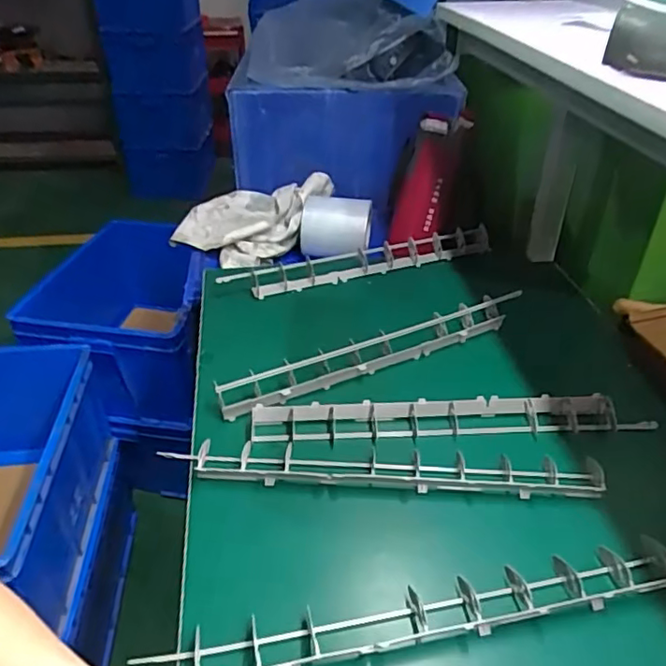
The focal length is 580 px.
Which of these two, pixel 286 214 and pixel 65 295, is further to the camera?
pixel 65 295

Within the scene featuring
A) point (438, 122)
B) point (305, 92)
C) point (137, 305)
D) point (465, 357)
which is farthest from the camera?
point (137, 305)

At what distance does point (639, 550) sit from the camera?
560 mm

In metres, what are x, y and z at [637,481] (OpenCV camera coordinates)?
(0.340, 0.166, 0.651)

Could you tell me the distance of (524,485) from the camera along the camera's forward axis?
610mm

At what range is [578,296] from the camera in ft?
2.804

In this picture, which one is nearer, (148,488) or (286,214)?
(286,214)

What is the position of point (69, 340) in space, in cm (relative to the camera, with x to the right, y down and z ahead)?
(-61.6, 1.9, 136.3)

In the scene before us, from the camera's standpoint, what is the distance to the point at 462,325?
2.701ft

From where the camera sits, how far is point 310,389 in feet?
2.405

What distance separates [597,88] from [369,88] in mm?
891

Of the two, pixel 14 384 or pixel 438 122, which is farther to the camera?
pixel 14 384

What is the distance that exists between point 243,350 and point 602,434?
1.531 feet

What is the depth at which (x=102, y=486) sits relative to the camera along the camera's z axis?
139.7 cm

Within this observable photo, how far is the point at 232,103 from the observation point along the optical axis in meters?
1.396

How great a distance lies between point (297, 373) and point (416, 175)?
59.9cm

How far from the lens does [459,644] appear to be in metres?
0.499

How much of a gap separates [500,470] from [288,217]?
29.26 inches

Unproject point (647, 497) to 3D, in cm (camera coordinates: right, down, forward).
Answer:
(34.7, 18.1, 64.3)

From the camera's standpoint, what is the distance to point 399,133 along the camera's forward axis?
1235 millimetres

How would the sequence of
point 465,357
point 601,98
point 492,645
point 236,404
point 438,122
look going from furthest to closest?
point 438,122, point 465,357, point 236,404, point 492,645, point 601,98

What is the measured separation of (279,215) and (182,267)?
73.6 cm

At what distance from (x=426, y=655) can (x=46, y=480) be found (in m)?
0.781
